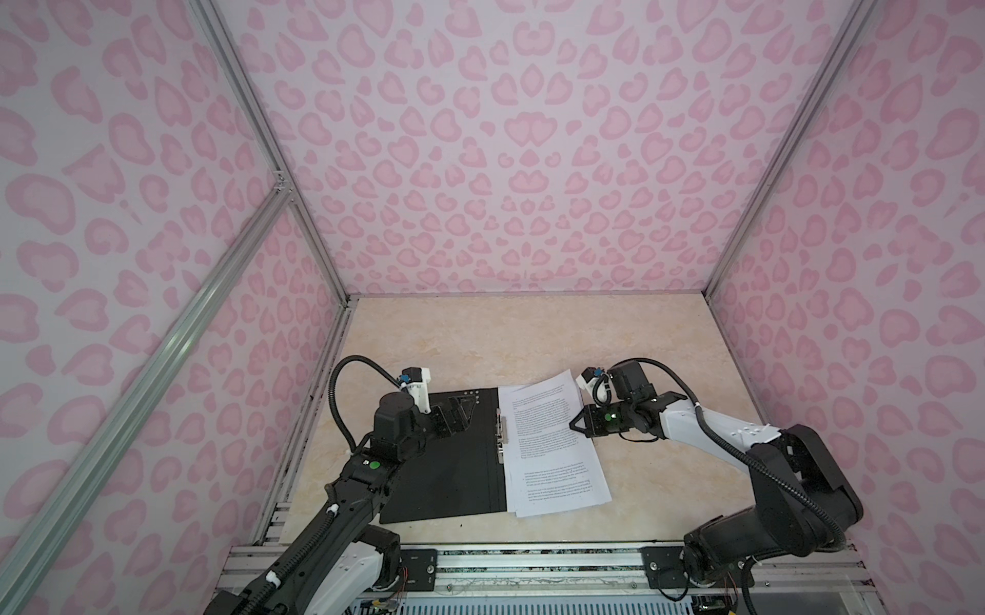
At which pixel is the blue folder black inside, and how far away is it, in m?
(458, 473), 0.877 m
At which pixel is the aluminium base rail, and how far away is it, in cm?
(594, 575), 74.5 cm
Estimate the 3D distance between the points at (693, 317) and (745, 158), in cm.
45.5
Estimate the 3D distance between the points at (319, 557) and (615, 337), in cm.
89.5
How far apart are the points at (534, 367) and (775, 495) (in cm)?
65.3
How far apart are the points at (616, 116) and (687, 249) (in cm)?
46.5
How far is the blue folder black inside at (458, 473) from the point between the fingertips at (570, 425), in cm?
27.8
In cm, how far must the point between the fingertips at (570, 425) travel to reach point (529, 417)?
11.3
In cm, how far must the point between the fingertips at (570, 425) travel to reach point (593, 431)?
11.3
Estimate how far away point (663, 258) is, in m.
1.17
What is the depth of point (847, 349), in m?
0.79
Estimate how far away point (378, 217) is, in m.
1.06
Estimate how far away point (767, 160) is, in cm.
94.1
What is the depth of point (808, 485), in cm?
47.1
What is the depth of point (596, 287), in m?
1.26
